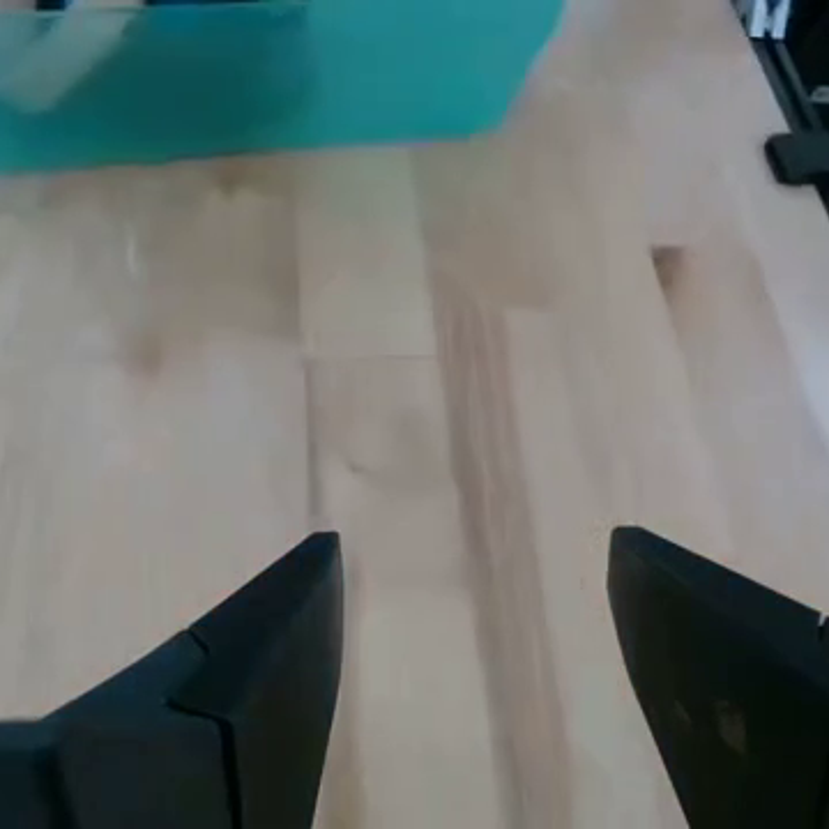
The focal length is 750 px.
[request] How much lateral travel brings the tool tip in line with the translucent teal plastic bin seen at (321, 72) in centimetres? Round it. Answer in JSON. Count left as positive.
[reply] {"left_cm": 4}
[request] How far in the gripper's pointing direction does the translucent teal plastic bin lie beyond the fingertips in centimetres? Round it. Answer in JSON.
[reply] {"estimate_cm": 20}
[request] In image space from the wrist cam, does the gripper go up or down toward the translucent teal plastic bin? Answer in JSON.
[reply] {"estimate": "up"}
